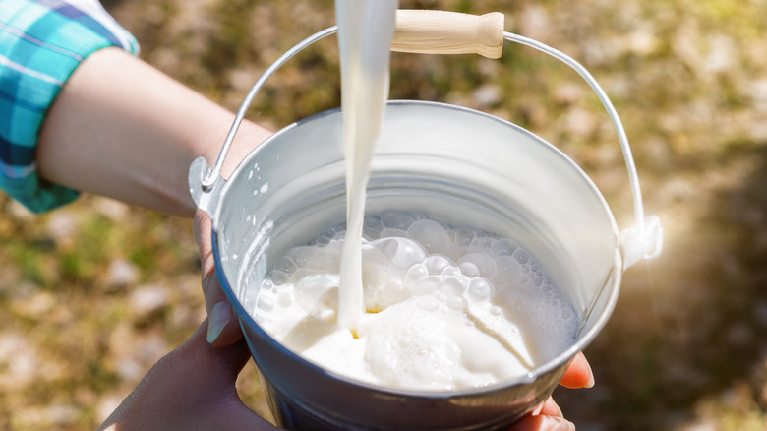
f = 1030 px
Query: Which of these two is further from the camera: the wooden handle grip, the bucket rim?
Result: the wooden handle grip
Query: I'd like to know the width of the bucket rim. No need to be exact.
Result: about 15 centimeters
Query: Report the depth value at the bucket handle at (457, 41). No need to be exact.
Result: about 44 centimeters
